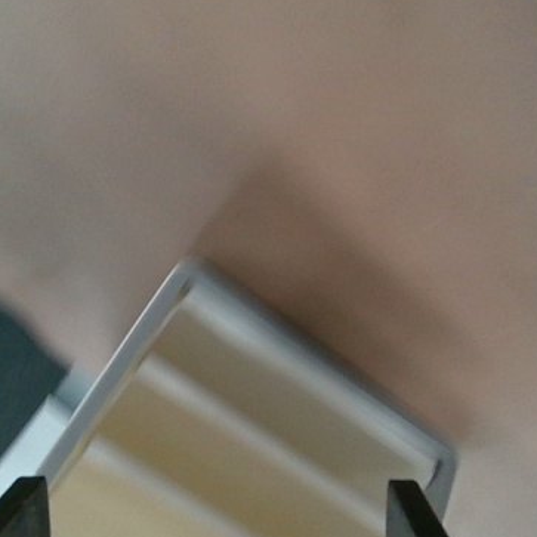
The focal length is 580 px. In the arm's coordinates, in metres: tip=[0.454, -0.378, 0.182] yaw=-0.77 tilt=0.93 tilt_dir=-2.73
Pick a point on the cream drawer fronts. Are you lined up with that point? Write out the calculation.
Cream drawer fronts: at (265, 435)
Where the gripper would land if lowered vertically: (410, 130)
Error right in the image ≈ -0.040 m
Error up in the image ≈ -0.231 m
Image right, in the arm's axes = (cos(yaw), sin(yaw)) = (cos(-0.77), sin(-0.77)) = (0.718, -0.696)
Image up, in the arm's axes = (-sin(yaw), cos(yaw)) = (0.696, 0.718)
Move = error right × image right + error up × image up = -0.040 × (0.718, -0.696) + (-0.231) × (0.696, 0.718) = (-0.189, -0.138) m
New position = tip + move = (0.454, -0.378) + (-0.189, -0.138) = (0.265, -0.516) m
Distance to move = √((-0.189)² + (-0.138)²) = 0.234 m
Lined up (within 0.02 m)? 0.234 ≥ 0.02, so no
